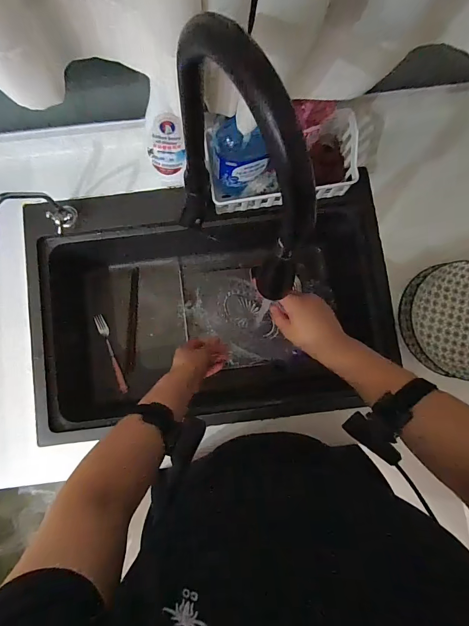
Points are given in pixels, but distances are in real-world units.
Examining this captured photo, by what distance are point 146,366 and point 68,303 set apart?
0.233 m

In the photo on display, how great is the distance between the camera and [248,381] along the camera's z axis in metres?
0.700

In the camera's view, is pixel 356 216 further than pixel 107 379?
No

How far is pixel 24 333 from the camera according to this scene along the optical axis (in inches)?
24.36

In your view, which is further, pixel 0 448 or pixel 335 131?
pixel 335 131

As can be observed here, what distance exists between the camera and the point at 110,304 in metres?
0.810

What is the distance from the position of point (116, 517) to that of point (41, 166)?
2.127ft

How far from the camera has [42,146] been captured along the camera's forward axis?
64.3cm

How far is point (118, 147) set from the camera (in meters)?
0.642

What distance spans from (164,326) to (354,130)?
559 millimetres

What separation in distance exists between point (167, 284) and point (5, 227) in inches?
14.00

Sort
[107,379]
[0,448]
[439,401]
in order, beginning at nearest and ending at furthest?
[439,401] → [0,448] → [107,379]

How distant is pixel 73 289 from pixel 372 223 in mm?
661

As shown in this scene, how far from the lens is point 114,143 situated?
0.638 metres

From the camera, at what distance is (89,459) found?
1.243 ft

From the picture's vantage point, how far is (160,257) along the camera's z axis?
0.836 meters

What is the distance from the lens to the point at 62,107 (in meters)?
0.697

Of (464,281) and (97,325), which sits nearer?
(464,281)

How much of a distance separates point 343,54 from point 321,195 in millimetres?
270

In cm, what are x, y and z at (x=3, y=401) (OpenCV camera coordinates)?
(-42.9, 16.4, 60.2)

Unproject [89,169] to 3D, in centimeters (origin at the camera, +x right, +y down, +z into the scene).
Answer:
(-28.9, -28.6, 65.7)

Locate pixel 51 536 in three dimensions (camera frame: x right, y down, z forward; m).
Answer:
(-0.173, 0.209, 0.309)

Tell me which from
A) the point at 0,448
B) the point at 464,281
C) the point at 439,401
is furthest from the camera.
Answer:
the point at 464,281
